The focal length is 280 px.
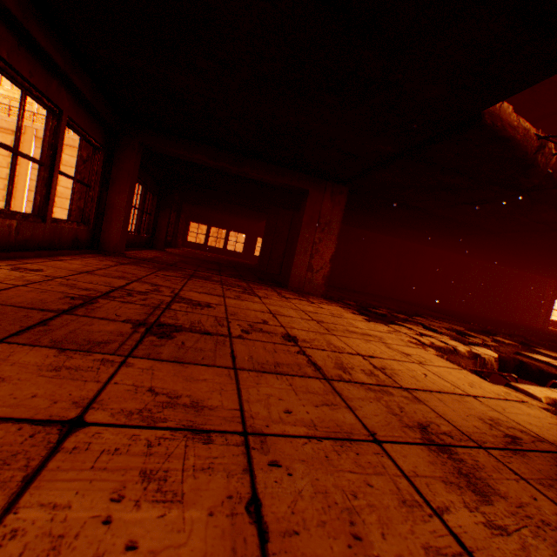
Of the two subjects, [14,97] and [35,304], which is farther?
[14,97]

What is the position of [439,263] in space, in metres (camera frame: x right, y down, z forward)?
(7.71, -0.73, 13.30)

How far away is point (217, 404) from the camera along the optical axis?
1.17 metres

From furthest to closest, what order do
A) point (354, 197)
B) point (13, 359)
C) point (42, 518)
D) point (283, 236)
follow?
point (283, 236) > point (354, 197) > point (13, 359) > point (42, 518)

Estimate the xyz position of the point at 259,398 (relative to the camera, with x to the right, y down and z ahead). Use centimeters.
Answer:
(-9, 56, 129)

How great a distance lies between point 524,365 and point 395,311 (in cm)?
326

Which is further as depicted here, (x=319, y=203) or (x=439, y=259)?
(x=439, y=259)

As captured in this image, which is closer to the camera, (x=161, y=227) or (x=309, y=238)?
(x=309, y=238)

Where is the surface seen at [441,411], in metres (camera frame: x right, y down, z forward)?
(0.93, 0.76, 1.59)

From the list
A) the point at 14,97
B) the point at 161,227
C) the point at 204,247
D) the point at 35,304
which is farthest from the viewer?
the point at 14,97

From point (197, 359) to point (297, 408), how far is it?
2.10 feet

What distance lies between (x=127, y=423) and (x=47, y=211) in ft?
14.2

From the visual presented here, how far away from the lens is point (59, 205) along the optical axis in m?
35.3

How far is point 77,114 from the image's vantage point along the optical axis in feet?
13.7

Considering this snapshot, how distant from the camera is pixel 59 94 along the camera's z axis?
368 centimetres

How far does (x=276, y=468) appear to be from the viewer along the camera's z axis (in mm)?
883

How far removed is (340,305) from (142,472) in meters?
5.84

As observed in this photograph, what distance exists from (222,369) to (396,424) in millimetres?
909

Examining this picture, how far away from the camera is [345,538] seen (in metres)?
0.70

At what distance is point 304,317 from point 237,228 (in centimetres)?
1817

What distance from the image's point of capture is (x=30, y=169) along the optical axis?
34219 mm

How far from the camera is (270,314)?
3223 mm

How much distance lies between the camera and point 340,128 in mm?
3975
